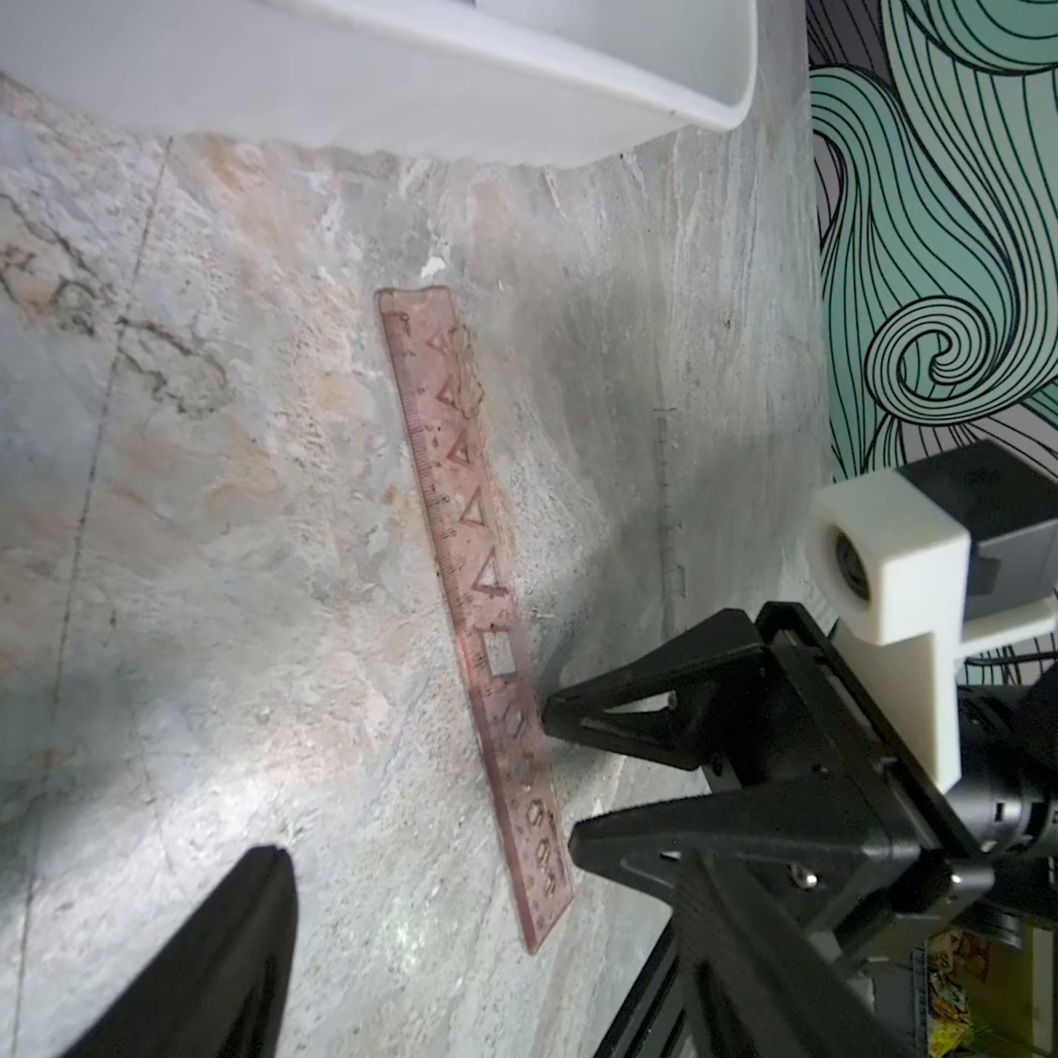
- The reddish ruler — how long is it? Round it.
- 8 inches.
